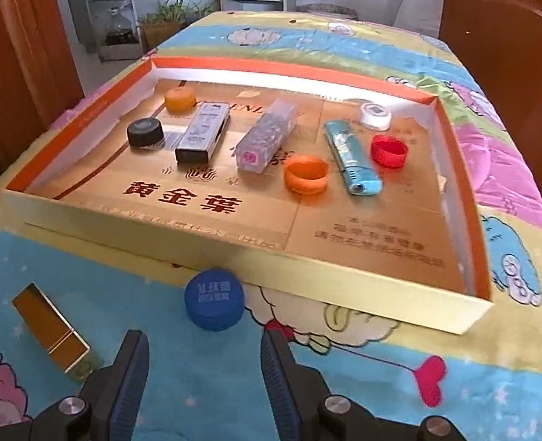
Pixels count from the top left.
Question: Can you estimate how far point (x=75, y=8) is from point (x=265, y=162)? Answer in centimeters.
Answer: about 245.7 cm

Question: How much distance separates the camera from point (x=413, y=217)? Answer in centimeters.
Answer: about 22.0 cm

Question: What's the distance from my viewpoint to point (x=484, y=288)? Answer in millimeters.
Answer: about 153 mm

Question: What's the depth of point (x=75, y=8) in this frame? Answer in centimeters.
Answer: about 177.0 cm

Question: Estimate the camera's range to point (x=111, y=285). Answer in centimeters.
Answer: about 17.6 cm

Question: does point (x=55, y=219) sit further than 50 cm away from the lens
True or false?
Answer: false

